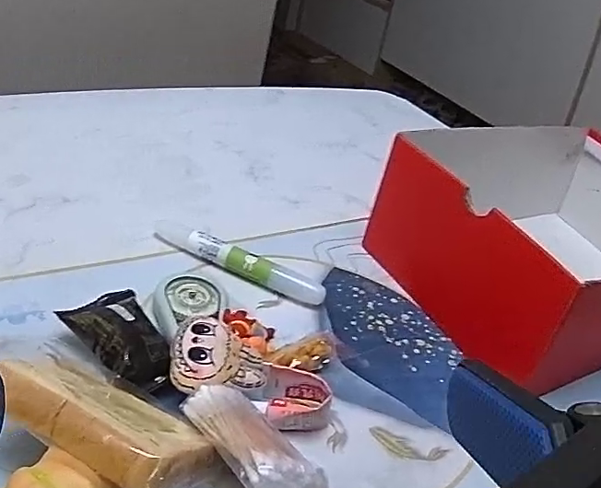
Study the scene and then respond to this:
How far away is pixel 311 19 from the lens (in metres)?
3.328

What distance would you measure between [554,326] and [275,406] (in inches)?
7.31

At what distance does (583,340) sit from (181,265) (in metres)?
0.300

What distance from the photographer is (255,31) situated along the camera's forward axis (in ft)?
5.300

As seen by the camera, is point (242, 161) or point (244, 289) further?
point (242, 161)

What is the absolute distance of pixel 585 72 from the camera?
7.192ft

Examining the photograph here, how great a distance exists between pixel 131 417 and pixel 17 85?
118.9 centimetres

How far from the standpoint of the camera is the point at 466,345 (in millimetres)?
500

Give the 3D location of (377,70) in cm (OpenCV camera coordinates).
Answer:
(35.5, -77.8, 304.4)

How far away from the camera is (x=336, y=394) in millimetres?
439

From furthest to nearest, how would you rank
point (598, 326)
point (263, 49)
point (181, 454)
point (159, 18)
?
point (263, 49) > point (159, 18) > point (598, 326) > point (181, 454)

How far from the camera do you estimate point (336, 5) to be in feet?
10.320

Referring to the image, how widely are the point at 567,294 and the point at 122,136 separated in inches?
17.56

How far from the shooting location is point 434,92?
287.7cm

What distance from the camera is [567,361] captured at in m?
0.466

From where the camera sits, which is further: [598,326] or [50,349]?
[598,326]

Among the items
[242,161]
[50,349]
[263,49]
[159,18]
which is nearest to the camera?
[50,349]

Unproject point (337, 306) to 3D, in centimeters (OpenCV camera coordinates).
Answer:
(2.8, 4.7, 51.8)

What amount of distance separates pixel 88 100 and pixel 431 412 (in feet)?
1.622

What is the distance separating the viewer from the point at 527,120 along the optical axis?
2431 millimetres

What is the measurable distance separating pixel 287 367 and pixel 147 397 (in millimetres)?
83

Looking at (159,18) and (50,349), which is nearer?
(50,349)

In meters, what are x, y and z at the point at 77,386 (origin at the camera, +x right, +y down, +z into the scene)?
(-0.109, 0.072, 0.325)
